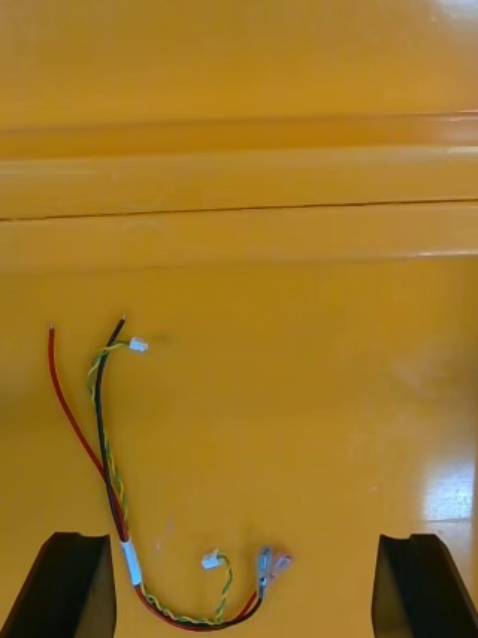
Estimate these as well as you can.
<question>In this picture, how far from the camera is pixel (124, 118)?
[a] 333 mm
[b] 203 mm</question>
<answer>b</answer>
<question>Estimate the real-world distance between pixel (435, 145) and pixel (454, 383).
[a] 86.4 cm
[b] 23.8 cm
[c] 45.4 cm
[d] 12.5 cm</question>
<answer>d</answer>
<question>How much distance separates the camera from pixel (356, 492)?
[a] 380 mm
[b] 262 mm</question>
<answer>b</answer>
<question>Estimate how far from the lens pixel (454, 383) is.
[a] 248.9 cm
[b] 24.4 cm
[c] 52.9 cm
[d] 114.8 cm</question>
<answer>b</answer>
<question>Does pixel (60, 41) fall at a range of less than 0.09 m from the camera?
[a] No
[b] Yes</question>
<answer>a</answer>
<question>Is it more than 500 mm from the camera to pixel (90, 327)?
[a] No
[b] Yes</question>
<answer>a</answer>
